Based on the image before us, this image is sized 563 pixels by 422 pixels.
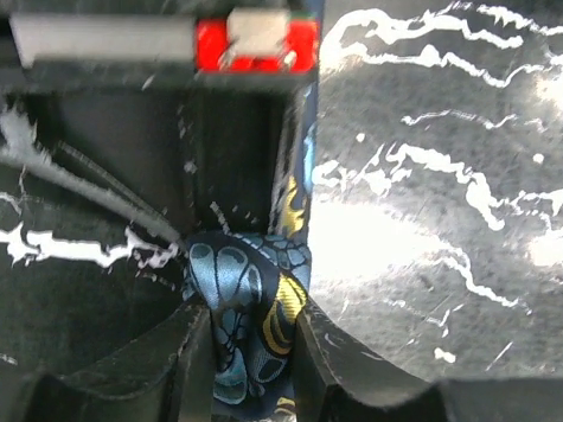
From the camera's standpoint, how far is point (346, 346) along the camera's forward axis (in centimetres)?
9.5

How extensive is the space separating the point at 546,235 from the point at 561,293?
24 millimetres

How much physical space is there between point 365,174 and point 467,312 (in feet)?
0.214

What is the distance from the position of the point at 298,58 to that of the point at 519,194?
141 millimetres

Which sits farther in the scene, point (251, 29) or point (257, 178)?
point (257, 178)

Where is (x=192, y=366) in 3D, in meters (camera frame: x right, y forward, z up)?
(-0.017, 0.086, -0.030)

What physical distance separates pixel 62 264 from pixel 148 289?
0.098 feet

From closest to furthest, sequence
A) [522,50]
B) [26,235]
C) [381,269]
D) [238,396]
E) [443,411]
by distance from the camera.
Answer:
[443,411] < [238,396] < [26,235] < [381,269] < [522,50]

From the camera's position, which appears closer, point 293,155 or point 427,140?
point 293,155

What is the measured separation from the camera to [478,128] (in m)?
0.185

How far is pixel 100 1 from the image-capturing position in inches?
2.65

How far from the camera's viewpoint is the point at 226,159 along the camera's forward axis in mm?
110

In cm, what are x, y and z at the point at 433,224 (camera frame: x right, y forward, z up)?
(5.7, 17.7, -0.5)

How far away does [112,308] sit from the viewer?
152 mm

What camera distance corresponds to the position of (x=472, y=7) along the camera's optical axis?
0.190 m

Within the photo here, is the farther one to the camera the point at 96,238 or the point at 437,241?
the point at 437,241

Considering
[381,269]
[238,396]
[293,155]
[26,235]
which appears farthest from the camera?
[381,269]

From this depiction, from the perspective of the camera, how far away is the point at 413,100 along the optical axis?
181 mm

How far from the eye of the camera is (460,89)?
185 millimetres

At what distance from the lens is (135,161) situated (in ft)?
0.360

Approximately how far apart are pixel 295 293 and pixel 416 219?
0.078 metres

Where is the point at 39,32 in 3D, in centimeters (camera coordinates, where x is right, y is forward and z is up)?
(-3.9, 7.3, 2.8)

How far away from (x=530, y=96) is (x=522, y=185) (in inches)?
1.43
